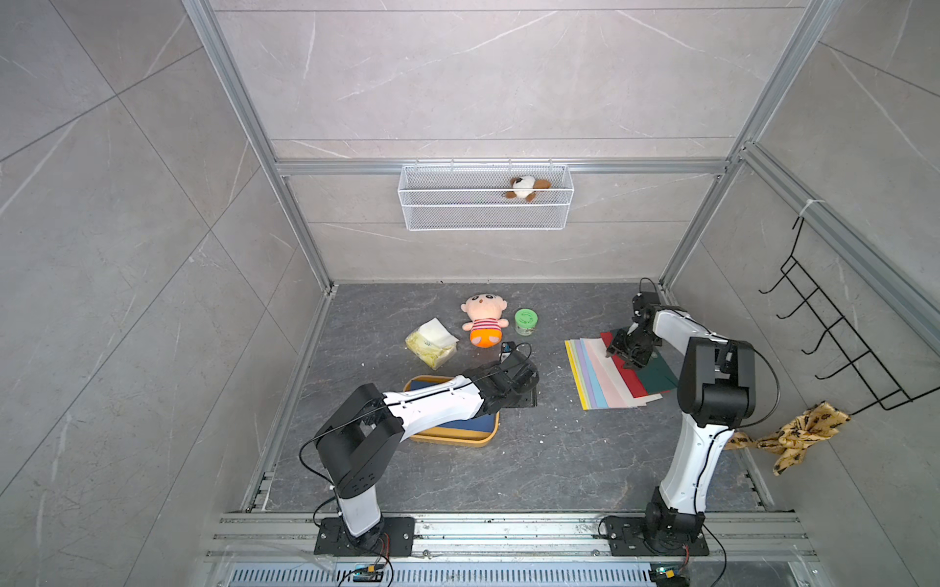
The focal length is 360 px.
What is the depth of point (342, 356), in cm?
104.3
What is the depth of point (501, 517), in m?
0.781
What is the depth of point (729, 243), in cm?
98.2
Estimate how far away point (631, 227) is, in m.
1.099
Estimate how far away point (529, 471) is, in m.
0.838
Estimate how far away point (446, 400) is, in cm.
55.9
